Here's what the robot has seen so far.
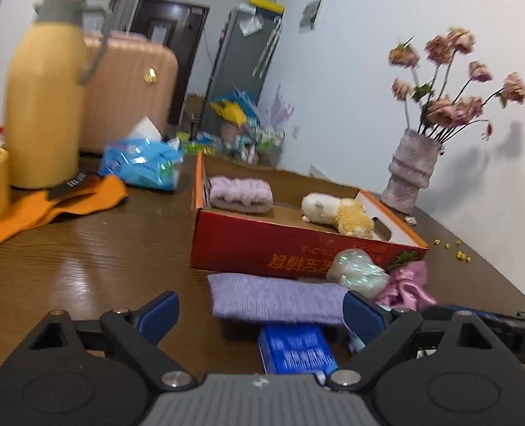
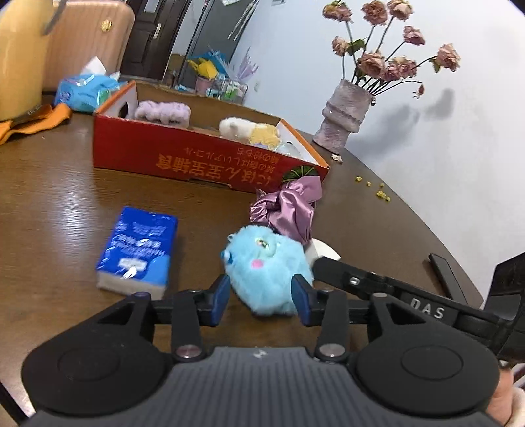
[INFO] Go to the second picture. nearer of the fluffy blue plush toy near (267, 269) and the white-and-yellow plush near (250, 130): fluffy blue plush toy
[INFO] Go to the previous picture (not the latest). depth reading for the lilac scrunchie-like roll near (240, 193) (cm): 44.3
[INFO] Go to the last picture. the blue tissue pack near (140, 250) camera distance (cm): 16.6
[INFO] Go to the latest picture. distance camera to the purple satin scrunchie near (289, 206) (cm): 26.5
